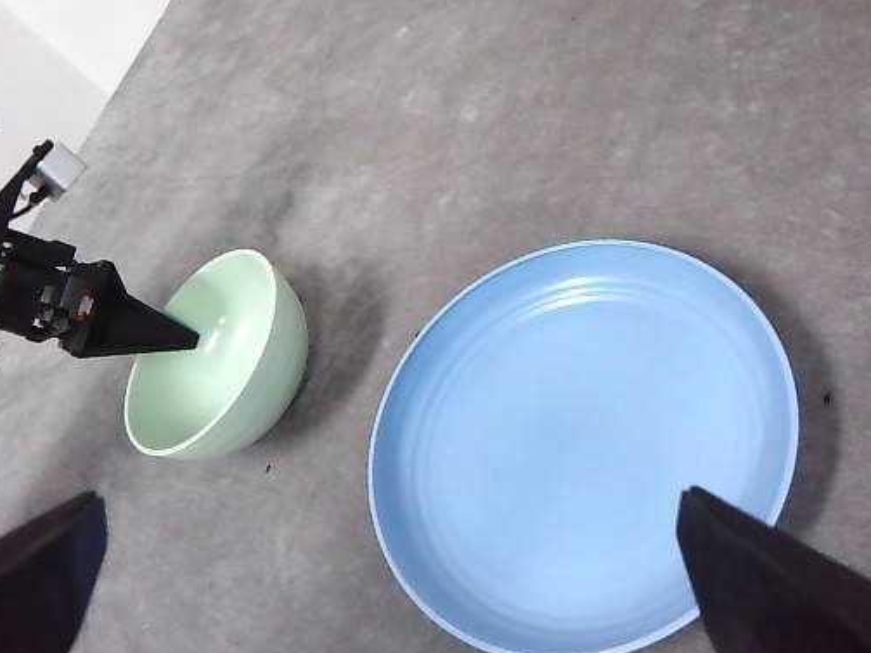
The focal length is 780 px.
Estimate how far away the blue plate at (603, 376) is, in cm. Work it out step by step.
Real span ≈ 19.4 cm
Opposite edges: (436, 620), (723, 275)
Span in the image = √((723 − 436)² + (620 − 275)²) = 449 px
Depth = focal length × real span ÷ span in the image = 780 × 19.4 ÷ 449 = 33.7 cm
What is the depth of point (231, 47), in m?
0.77
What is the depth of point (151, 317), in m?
0.49
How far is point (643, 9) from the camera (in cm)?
48.2
